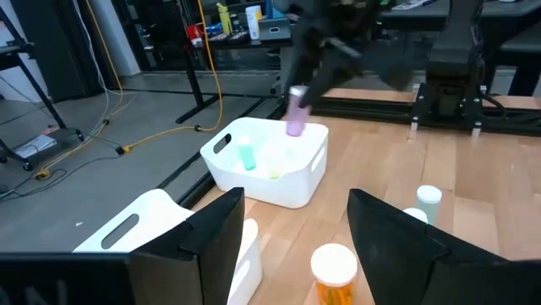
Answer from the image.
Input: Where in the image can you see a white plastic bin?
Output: (315, 161)
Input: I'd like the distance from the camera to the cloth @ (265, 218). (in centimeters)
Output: can't see any cloth
